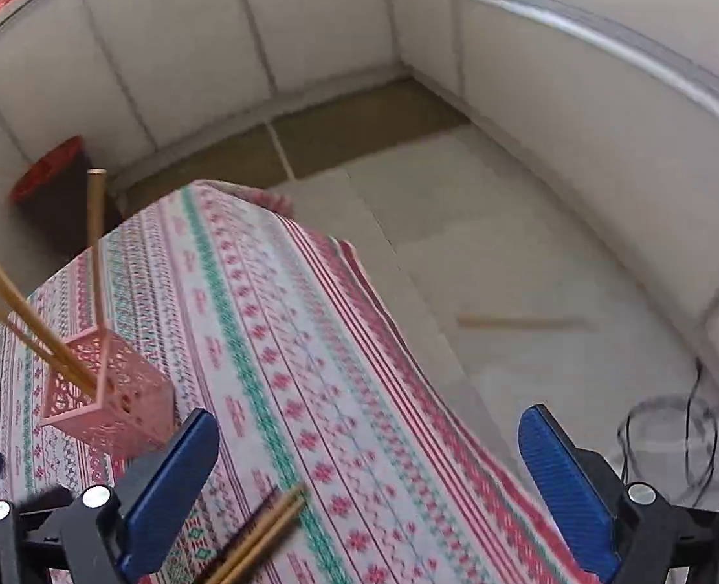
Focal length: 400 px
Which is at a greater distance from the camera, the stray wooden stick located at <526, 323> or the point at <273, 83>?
The point at <273, 83>.

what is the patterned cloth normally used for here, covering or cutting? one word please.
covering

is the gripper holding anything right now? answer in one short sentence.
no, there's nothing between its open fingers that it's gripping.

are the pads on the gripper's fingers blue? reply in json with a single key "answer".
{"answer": "yes"}

